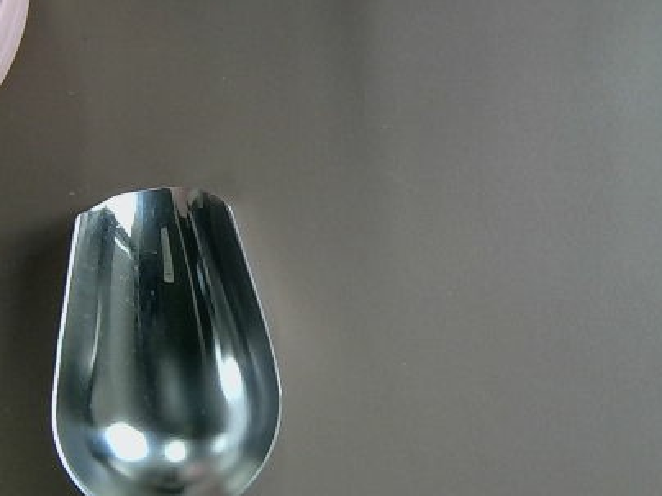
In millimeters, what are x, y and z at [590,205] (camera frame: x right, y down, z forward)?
(126, -21, 372)

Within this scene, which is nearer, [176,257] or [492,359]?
[176,257]

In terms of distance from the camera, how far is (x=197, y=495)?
32.1 centimetres

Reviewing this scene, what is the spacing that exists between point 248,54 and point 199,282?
112 mm

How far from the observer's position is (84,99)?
14.13 inches

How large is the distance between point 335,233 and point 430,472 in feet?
0.41

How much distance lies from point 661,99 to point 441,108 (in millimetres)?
107

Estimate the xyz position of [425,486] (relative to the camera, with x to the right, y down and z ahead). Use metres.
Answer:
(0.046, 0.117, 0.368)

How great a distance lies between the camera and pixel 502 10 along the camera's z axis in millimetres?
369

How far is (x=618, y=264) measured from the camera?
373mm

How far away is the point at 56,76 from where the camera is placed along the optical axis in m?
0.36

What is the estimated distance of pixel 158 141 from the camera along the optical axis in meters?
0.36

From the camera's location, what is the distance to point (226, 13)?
14.26 inches

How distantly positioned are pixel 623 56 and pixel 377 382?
198 millimetres

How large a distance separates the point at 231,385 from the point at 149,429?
4.2 cm

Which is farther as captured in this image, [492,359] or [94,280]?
[492,359]

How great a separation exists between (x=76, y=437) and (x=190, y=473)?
0.05 meters

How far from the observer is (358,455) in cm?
36.6

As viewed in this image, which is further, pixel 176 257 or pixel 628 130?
pixel 628 130

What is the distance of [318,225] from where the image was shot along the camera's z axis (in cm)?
36.5

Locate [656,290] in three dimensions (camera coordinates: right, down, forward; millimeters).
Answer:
(159, 21, 374)
